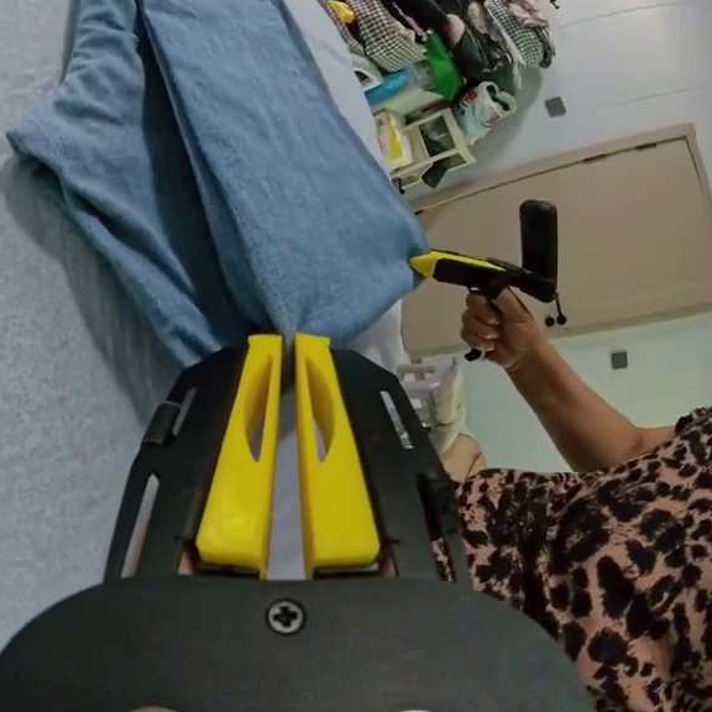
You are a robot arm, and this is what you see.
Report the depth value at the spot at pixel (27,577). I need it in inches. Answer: 4.0 inches
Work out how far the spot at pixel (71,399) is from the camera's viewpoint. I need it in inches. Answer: 5.5 inches
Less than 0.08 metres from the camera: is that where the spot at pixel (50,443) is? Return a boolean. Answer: false
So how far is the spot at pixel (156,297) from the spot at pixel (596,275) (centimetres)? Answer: 216.2 centimetres
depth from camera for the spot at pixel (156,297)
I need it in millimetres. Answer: 162 millimetres
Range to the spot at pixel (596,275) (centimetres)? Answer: 170.4 centimetres
